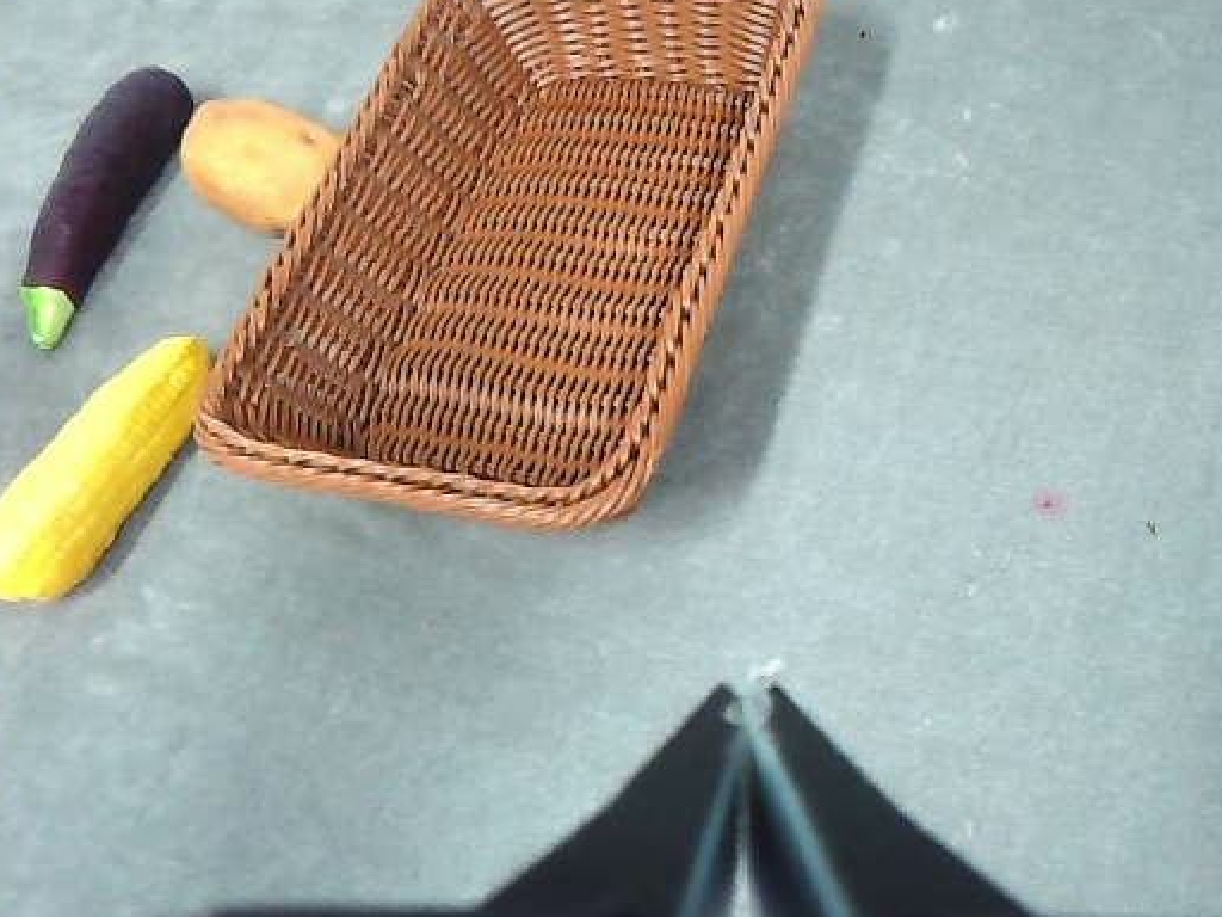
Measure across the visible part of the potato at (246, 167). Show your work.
Physical size ≈ 5.5 cm
Endpoints: (225, 211), (277, 106)
Size in the image = √((277 − 225)² + (211 − 106)²) = 117 px
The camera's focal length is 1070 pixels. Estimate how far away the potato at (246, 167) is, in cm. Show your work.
Depth = focal length × physical size / size in the image = 1070 × 5.5 / 117 = 50.3 cm
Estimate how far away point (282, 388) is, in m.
0.44
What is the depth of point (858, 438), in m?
0.42
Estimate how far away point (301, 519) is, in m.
0.46
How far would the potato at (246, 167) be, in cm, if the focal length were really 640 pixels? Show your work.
Depth = focal length × physical size / size in the image = 640 × 5.5 / 117 = 30.1 cm
